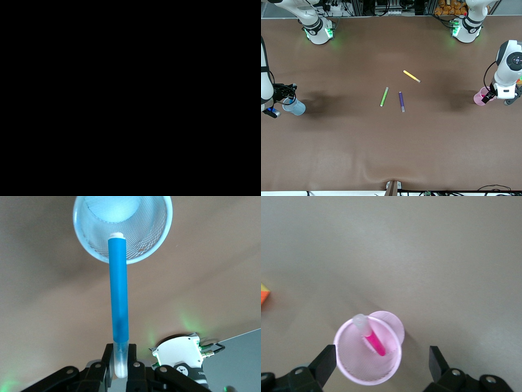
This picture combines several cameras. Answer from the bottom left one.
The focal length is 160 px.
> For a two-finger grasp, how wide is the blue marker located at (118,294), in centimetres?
1.4
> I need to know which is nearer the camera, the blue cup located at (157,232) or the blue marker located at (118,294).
blue marker
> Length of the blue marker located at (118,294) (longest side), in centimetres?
13.0
